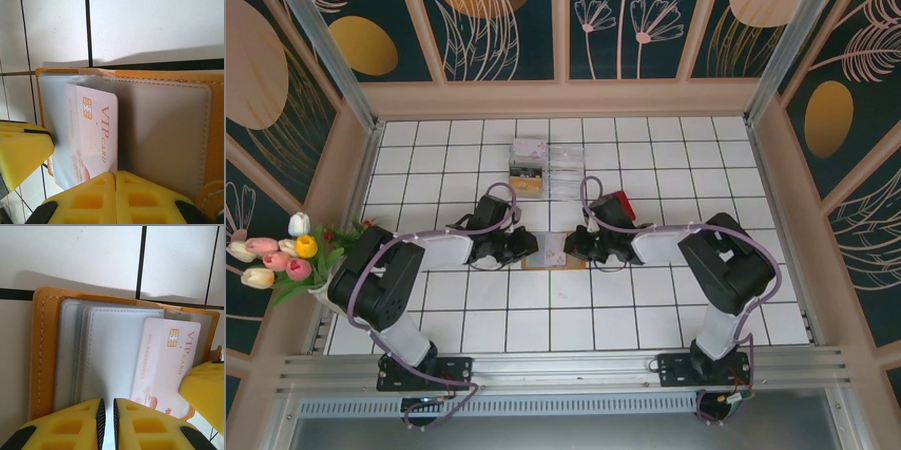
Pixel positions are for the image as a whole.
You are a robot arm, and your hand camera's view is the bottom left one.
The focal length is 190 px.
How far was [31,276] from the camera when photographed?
71 millimetres

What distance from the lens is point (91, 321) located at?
0.253 ft

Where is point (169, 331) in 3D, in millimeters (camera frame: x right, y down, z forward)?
(35, -4, 114)

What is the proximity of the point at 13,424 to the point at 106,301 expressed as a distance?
0.070 m

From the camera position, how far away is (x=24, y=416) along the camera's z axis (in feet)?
0.262

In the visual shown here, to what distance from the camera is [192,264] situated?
0.490 ft

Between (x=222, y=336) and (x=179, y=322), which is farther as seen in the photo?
(x=222, y=336)

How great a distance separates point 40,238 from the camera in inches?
2.77

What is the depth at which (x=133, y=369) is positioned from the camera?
0.101m

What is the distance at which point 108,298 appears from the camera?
0.303 feet

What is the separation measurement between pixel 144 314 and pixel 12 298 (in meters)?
0.063

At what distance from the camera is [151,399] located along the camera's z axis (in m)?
0.119

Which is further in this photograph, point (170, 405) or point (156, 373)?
point (170, 405)

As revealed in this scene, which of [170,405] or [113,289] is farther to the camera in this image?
[170,405]

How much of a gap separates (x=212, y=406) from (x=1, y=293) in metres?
0.134

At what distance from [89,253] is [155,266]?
5.1 centimetres

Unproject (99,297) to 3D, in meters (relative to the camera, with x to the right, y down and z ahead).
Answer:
(-0.006, -0.019, 0.088)

